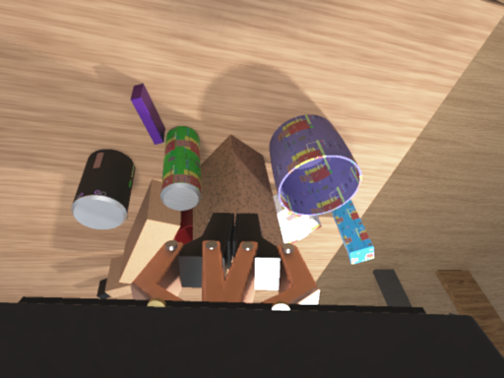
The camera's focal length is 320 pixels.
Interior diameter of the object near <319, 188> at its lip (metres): 0.122
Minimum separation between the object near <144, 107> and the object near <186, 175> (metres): 0.006
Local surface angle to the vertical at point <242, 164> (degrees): 0
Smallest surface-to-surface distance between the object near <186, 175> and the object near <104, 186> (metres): 0.066
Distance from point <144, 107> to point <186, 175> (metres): 0.108
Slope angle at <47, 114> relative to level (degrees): 0
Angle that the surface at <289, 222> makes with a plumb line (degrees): 90
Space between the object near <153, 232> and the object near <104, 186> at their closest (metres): 0.032
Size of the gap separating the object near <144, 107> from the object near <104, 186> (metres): 0.068
